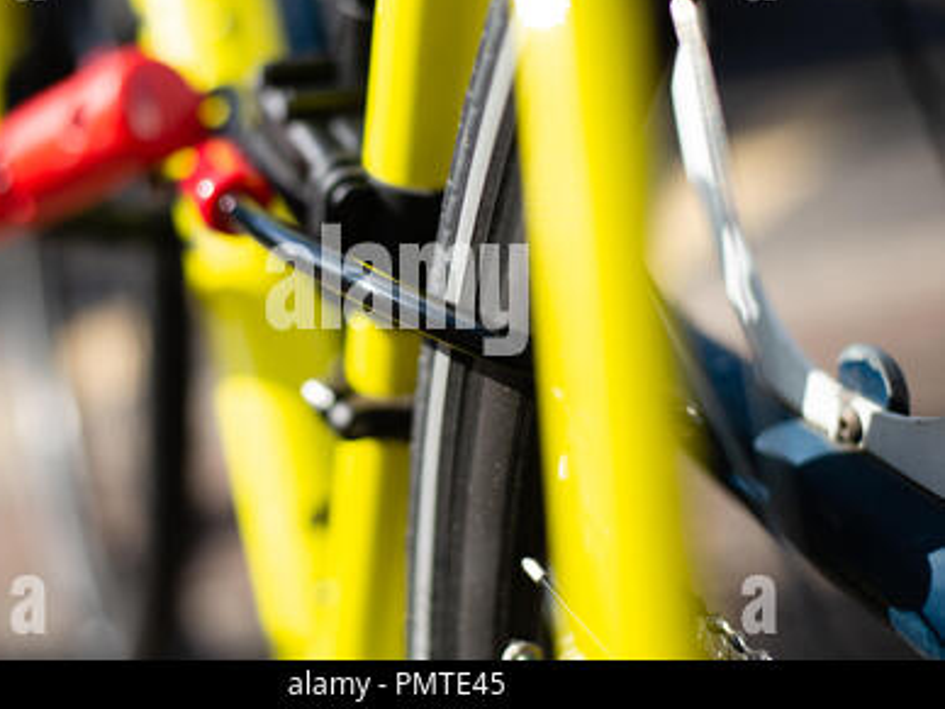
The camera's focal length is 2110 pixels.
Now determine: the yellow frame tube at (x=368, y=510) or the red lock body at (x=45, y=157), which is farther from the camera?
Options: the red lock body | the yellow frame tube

the red lock body

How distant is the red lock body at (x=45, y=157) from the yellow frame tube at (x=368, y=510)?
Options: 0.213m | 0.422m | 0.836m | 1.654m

0.213m

